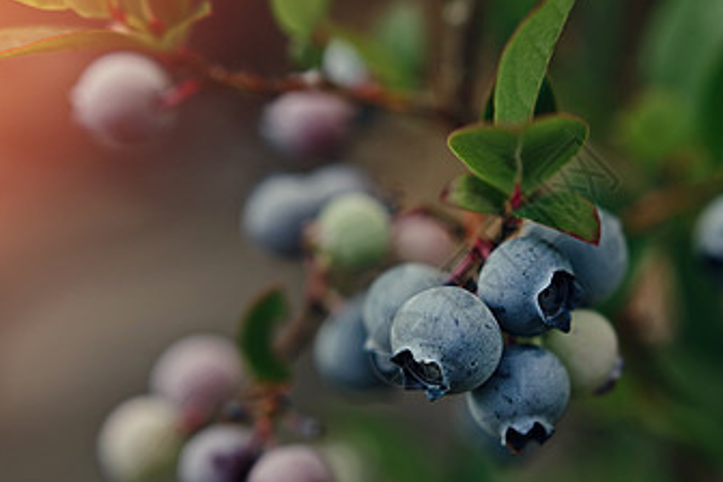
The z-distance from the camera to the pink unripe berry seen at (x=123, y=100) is 0.193 metres.
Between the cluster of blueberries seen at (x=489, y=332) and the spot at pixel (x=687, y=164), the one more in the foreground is the cluster of blueberries seen at (x=489, y=332).
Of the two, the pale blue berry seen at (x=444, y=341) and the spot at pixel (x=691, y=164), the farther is the spot at pixel (x=691, y=164).
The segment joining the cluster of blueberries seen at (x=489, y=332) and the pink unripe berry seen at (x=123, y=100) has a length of 0.070 metres.
